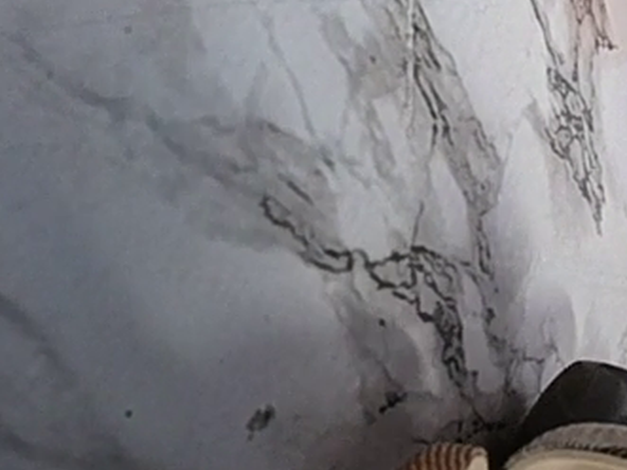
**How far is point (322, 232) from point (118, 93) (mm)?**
36

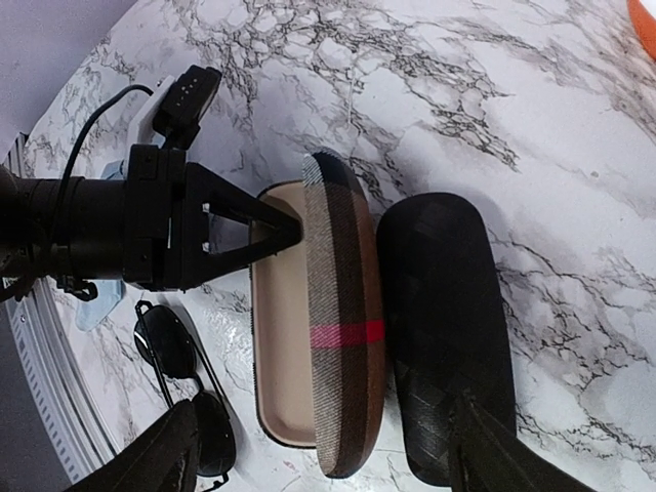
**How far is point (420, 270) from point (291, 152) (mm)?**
133

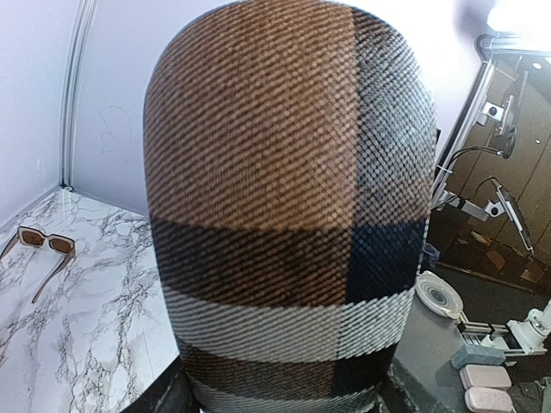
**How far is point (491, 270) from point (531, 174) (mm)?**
1410

